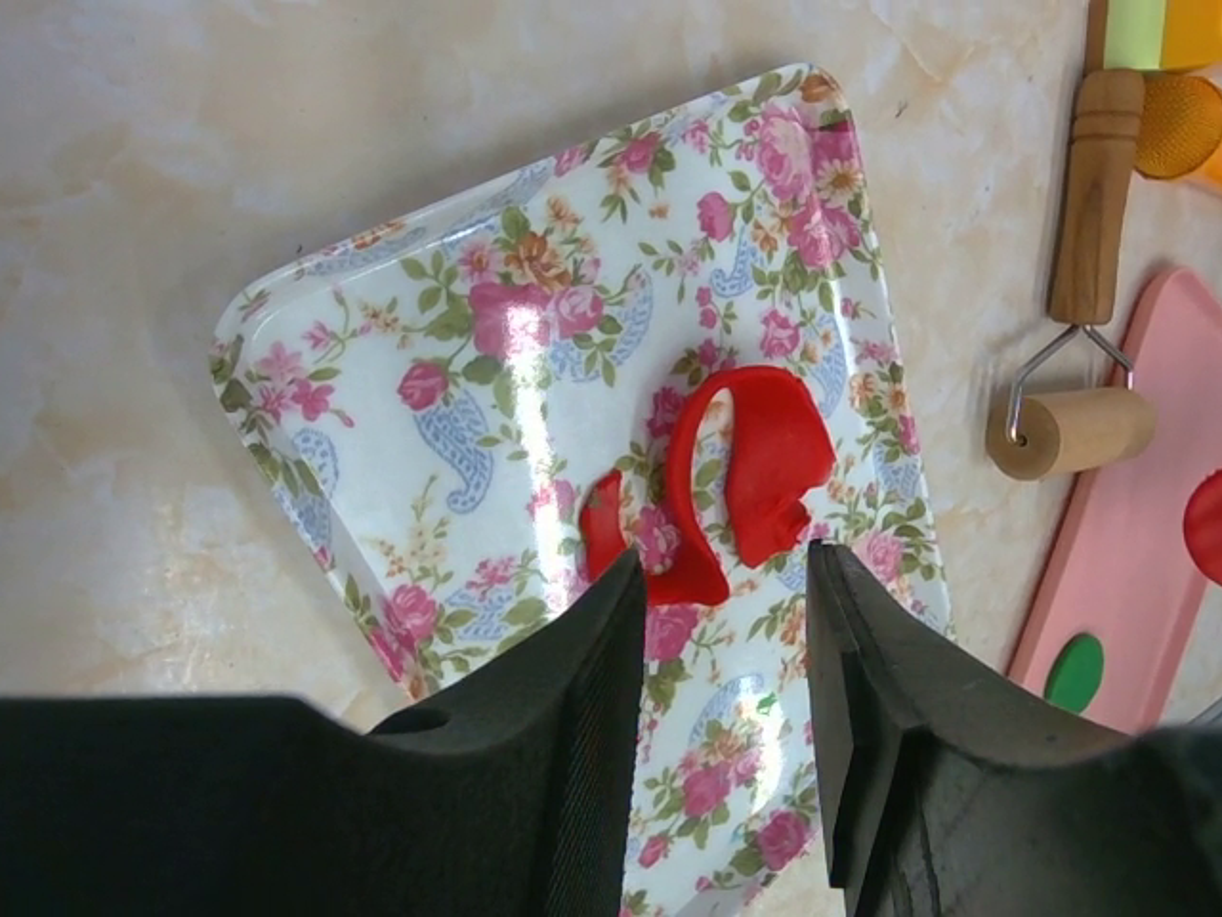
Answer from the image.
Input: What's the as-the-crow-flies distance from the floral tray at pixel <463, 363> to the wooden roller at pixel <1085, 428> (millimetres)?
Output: Close to 287 millimetres.
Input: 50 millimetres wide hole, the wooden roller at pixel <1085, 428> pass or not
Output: yes
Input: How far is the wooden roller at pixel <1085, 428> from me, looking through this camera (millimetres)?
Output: Maybe 388 millimetres.
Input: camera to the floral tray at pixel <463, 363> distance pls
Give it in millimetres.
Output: Its depth is about 232 millimetres.
